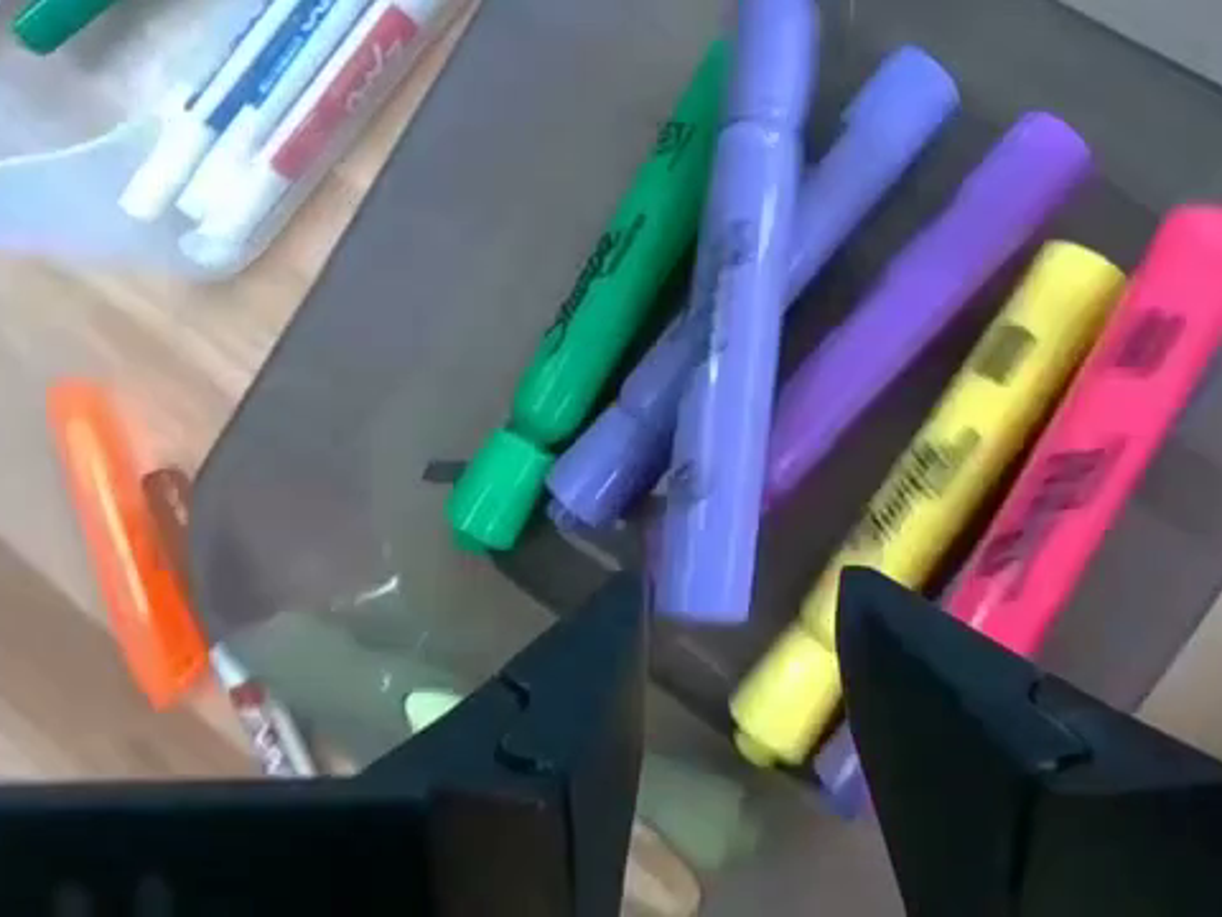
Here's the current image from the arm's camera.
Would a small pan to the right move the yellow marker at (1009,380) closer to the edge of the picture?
no
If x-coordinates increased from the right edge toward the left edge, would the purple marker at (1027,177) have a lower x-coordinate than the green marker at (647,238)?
yes
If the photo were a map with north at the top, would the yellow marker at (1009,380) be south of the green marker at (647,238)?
yes
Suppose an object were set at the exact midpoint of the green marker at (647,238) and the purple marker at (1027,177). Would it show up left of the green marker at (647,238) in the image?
no
